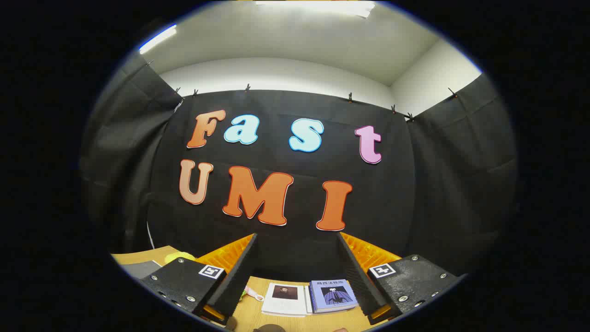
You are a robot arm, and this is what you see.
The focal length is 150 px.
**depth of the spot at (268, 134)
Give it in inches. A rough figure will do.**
34

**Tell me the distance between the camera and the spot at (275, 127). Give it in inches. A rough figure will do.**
35

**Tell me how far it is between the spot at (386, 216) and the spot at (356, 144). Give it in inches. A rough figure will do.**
22

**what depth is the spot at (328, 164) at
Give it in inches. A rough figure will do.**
33

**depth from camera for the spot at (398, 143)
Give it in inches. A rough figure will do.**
36

